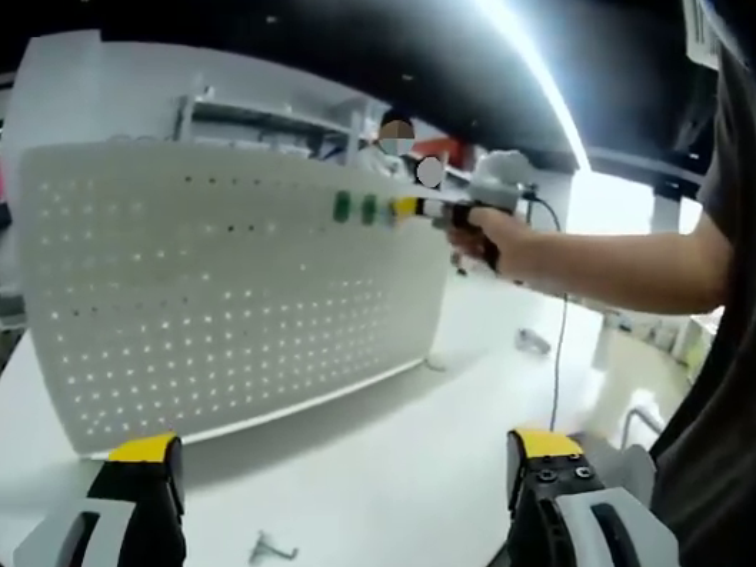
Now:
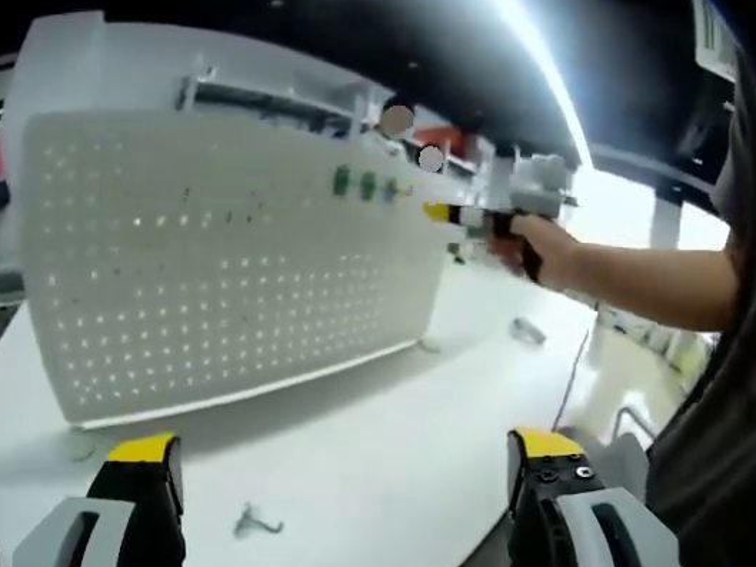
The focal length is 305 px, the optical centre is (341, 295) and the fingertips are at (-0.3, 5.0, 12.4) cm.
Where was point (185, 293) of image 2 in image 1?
[189, 326]
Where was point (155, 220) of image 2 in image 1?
[155, 254]
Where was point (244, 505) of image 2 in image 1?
[257, 534]
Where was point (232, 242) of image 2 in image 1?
[234, 271]
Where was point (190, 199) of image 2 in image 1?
[190, 230]
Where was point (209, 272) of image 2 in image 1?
[212, 304]
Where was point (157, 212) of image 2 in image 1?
[157, 245]
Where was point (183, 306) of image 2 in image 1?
[188, 339]
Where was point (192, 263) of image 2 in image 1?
[195, 295]
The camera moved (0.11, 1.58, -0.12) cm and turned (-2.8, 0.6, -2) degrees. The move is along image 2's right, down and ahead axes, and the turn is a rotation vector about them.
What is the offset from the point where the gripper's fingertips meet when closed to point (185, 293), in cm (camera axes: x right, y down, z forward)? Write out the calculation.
In image 1: (189, 326)
Lens distortion: too large to triangulate
Depth: about 31.4 cm
Right of the camera: about -17.8 cm
Down from the camera: about -0.2 cm
From the fingertips = (right, down, depth) - fingertips = (-17.8, -0.2, 31.4) - (-0.3, 5.0, 12.4) = (-17.5, -5.2, 19.0) cm
Between the fingers? no
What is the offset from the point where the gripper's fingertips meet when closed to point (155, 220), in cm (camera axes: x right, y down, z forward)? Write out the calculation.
In image 1: (155, 254)
Lens distortion: too large to triangulate
Depth: about 26.4 cm
Right of the camera: about -19.2 cm
Down from the camera: about -7.7 cm
From the fingertips = (right, down, depth) - fingertips = (-19.2, -7.7, 26.4) - (-0.3, 5.0, 12.4) = (-18.9, -12.7, 14.0) cm
Between the fingers? no
